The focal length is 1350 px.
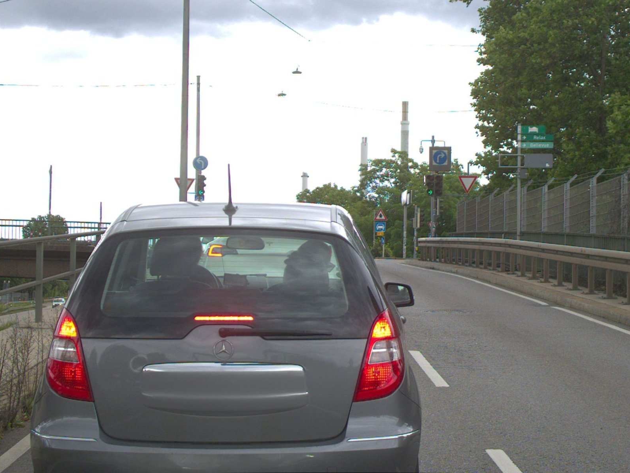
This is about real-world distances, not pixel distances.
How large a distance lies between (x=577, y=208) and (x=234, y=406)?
82.4 feet

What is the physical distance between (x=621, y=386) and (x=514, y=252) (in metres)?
20.5

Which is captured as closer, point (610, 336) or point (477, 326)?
point (610, 336)

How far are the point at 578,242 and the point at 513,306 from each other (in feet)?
21.6

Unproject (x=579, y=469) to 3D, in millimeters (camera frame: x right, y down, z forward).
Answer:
(1630, 1424, 8308)

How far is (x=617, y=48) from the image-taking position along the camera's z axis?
3632cm

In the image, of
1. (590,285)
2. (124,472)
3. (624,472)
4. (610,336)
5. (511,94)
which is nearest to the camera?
(124,472)

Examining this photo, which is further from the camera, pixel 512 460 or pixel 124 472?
pixel 512 460

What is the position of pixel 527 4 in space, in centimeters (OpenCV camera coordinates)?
(694, -754, 4403)

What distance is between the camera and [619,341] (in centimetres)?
1644

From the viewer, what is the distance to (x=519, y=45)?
3658cm

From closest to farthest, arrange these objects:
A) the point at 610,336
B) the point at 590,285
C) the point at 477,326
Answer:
the point at 610,336 → the point at 477,326 → the point at 590,285

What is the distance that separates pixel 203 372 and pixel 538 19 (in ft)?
110

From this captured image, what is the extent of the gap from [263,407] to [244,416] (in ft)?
0.30

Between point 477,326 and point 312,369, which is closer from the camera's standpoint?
point 312,369

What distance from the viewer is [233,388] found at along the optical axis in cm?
572

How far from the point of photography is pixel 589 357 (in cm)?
1447

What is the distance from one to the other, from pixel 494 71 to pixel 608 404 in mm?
26420

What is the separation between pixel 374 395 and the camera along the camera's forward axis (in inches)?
230

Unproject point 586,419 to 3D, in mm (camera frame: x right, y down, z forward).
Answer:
(2058, 1377, 10206)

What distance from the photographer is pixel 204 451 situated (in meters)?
5.70

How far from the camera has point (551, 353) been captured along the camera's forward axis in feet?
48.8

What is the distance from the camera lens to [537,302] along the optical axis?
78.0 ft
